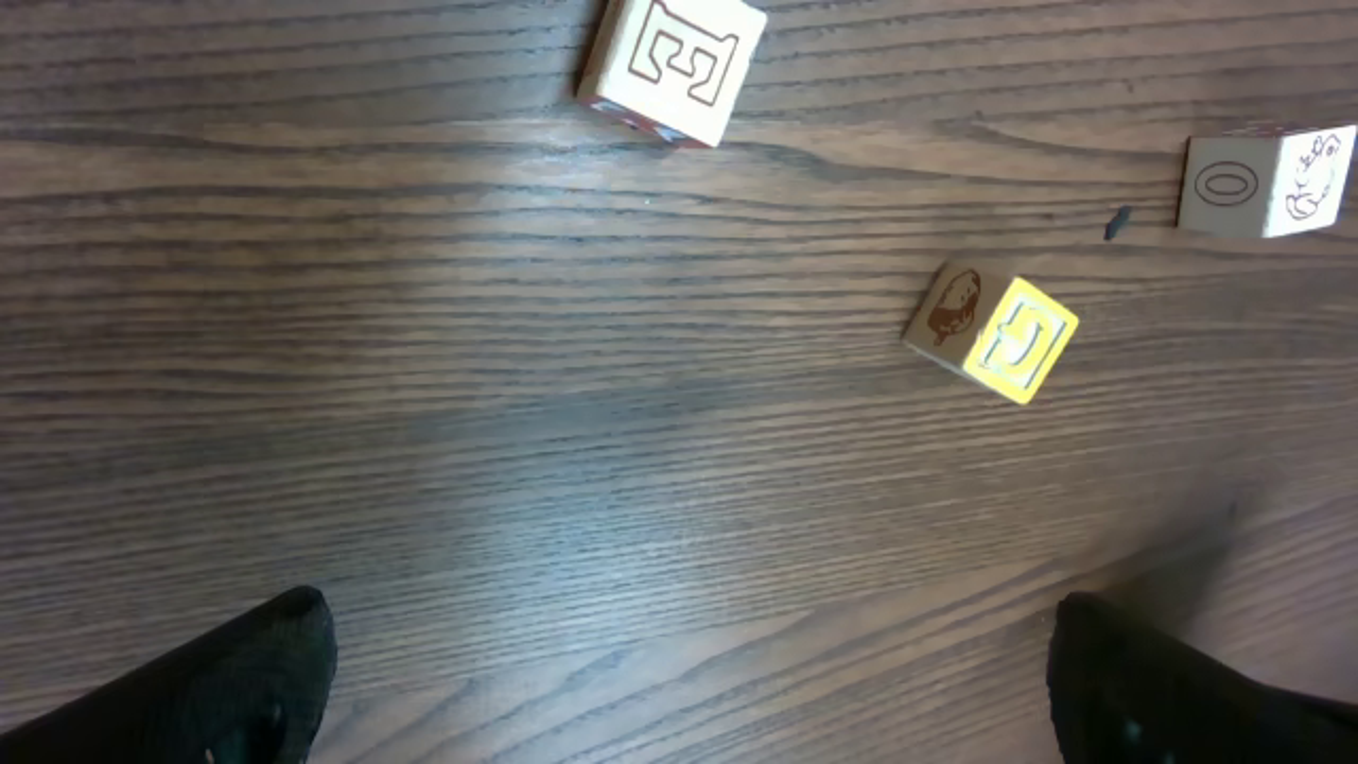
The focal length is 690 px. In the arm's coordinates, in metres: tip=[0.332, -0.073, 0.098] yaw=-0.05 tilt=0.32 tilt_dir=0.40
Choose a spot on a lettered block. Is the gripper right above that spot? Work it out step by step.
Lettered block: pixel (1265, 177)
Spot straight below the gripper: (568, 385)
Error right in the picture ≈ 0.209 m
Error up in the picture ≈ 0.059 m
Picture right, in the arm's axes = (cos(yaw), sin(yaw)) = (cos(-0.05), sin(-0.05)) = (0.999, -0.050)
Picture up, in the arm's axes = (-sin(yaw), cos(yaw)) = (0.050, 0.999)
Move = error right × picture right + error up × picture up = 0.209 × (0.999, -0.050) + 0.059 × (0.050, 0.999) = (0.212, 0.048) m
Goal = tip + move = (0.332, -0.073) + (0.212, 0.048) = (0.544, -0.025) m
Length of the move = √(0.212² + 0.048²) = 0.217 m
Lined up (within 0.02 m)? 0.217 ≥ 0.02, so no
